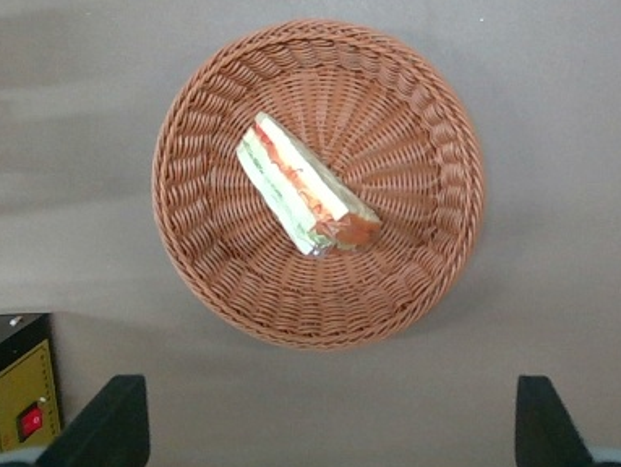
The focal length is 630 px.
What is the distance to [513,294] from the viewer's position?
605 millimetres

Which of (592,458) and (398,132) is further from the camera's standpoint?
(398,132)

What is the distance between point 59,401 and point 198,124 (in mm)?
323

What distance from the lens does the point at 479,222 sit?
21.12 inches

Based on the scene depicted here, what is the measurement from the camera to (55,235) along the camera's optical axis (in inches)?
25.52

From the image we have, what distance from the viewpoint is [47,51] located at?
1.998ft

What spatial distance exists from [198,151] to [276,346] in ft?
0.681

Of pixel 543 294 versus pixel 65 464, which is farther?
pixel 543 294

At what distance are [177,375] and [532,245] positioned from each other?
0.377 m

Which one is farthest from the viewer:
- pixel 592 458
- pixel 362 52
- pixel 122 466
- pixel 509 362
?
pixel 509 362

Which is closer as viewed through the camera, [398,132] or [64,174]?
[398,132]

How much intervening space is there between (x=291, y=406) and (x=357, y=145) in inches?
10.82

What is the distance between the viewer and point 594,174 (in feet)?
1.872

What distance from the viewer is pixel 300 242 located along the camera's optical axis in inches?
19.64

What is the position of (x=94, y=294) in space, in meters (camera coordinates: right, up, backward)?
(-0.211, -0.059, -0.657)

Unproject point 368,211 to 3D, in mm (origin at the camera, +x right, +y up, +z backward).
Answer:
(52, 20, -553)

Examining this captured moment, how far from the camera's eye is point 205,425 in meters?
0.674

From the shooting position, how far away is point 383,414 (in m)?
0.649

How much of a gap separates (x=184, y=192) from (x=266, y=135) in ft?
0.318

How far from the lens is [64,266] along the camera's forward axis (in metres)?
0.654

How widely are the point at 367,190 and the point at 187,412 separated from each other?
0.971 ft

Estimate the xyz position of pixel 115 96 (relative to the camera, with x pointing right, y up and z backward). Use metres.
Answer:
(-0.183, 0.131, -0.610)

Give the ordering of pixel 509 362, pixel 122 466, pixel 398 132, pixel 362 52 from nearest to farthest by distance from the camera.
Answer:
pixel 122 466 → pixel 362 52 → pixel 398 132 → pixel 509 362
